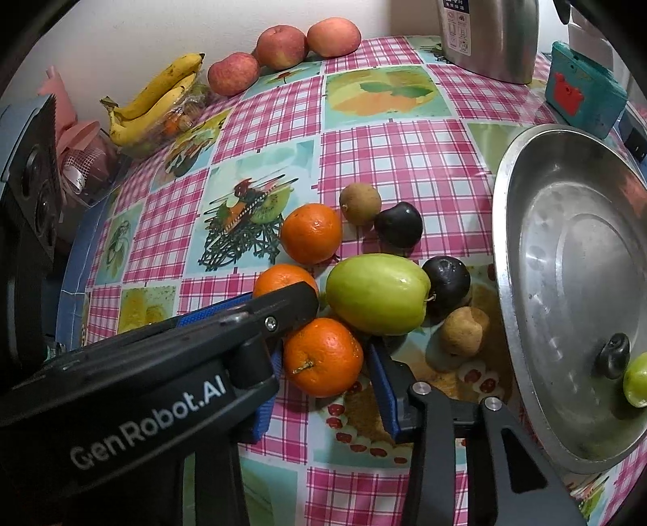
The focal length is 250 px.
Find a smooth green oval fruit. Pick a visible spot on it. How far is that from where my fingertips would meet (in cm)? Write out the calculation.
Where the fingertips would meet: at (324, 346), depth ~ 12.9 cm
Smooth green oval fruit: at (378, 293), depth ~ 10.4 cm
Ahead = object depth - fingertip depth = 10.4 - 12.9 = -2.5 cm
Right of the fingertips ~ 2.3 cm
Down from the fingertips ~ -3.0 cm
Distance = sqrt(ahead**2 + right**2 + down**2) = sqrt((-2.5)**2 + 2.3**2 + (-3.0)**2) = 4.5 cm
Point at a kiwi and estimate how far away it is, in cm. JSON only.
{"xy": [360, 201], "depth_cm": 13.5}
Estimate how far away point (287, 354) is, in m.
0.112
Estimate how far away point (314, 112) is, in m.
0.205
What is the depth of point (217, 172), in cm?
22.3
